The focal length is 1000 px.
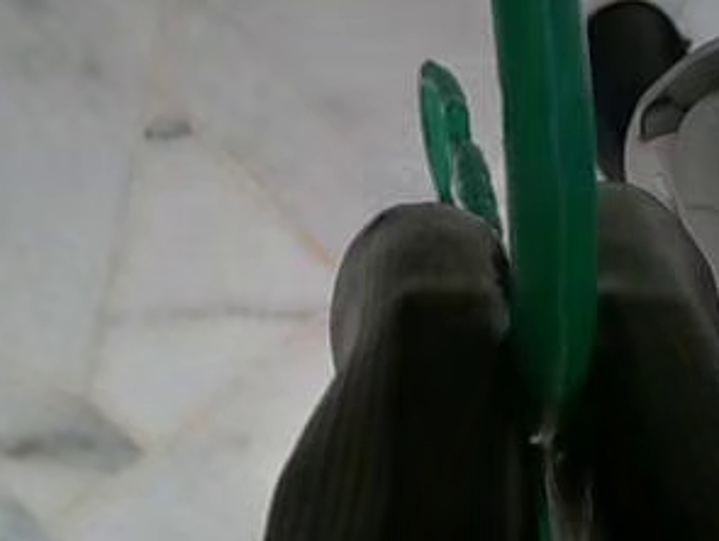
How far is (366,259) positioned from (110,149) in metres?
0.61

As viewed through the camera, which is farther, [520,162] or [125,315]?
[125,315]

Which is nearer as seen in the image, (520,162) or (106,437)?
(520,162)

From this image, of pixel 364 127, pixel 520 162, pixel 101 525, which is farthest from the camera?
pixel 101 525

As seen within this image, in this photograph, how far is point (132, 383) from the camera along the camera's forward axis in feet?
2.36

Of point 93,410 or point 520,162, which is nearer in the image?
point 520,162

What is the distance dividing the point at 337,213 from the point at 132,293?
0.16m

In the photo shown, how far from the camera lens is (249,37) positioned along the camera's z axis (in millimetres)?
624

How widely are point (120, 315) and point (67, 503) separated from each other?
0.517ft

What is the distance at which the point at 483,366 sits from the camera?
0.07 meters

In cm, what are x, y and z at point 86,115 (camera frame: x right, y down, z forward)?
(-18.0, -10.3, 66.3)

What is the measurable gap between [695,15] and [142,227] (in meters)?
0.39

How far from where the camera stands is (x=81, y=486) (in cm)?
75.3

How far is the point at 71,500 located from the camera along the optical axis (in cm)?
75.9

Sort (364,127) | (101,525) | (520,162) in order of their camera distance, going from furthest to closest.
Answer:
(101,525) > (364,127) > (520,162)

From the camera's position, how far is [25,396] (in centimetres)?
73.8

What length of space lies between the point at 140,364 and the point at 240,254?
11.2 centimetres

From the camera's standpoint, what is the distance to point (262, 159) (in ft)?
2.13

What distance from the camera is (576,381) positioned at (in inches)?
2.61

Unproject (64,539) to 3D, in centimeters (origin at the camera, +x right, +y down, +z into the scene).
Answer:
(-21.7, 19.8, 77.0)

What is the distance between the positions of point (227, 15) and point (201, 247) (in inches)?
6.16

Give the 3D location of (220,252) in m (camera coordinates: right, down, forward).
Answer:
(-0.093, -0.013, 0.675)

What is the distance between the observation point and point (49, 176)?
2.238 feet
